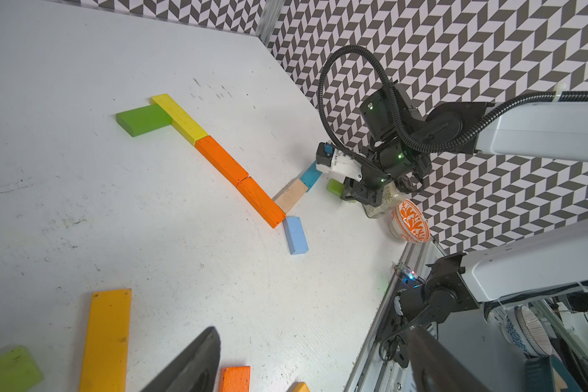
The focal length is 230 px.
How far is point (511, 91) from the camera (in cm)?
48.0
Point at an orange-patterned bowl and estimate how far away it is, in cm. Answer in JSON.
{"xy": [403, 224], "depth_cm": 51.4}
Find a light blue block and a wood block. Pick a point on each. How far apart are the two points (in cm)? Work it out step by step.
Light blue block: pixel (295, 235), depth ≈ 38.4 cm
Wood block: pixel (248, 187), depth ≈ 37.3 cm
Difference in the image plane ≈ 10.8 cm
Depth difference = 38.4 - 37.3 = 1.1 cm
Distance = sqrt(difference in the image plane^2 + depth difference^2) = sqrt(10.8^2 + 1.1^2) = 10.9 cm
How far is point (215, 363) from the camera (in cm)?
8.5
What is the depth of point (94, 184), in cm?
26.4
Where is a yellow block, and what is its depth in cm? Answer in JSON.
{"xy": [109, 322], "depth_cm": 20.8}
